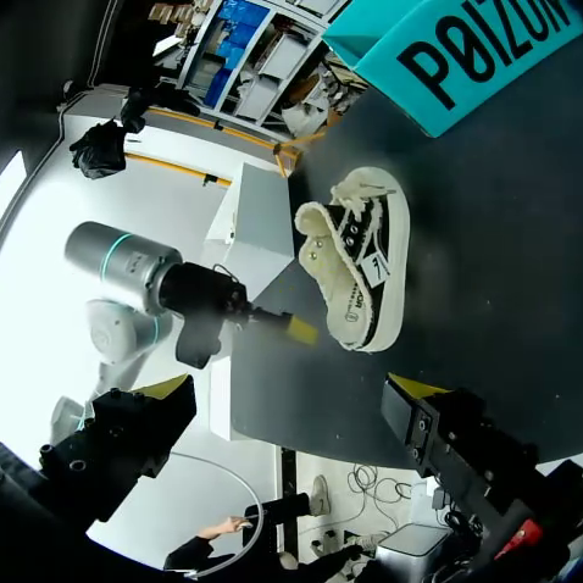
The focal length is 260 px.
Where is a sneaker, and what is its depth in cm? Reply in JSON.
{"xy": [355, 249], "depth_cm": 27.5}
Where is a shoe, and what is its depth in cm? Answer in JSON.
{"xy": [320, 494], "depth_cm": 120.1}
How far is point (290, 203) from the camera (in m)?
0.646
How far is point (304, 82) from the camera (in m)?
1.871
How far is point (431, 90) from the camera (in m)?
0.203
